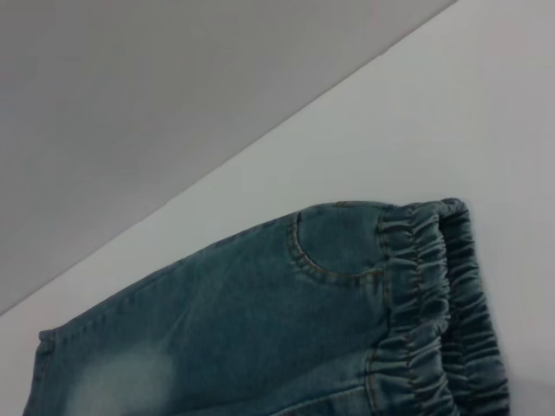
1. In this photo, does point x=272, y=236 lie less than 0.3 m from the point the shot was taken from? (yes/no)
no
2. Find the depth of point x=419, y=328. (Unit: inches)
11.6
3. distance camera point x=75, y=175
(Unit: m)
0.521
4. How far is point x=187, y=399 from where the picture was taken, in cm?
40.7
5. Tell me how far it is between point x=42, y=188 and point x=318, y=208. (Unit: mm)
300
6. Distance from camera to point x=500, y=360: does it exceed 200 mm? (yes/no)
yes
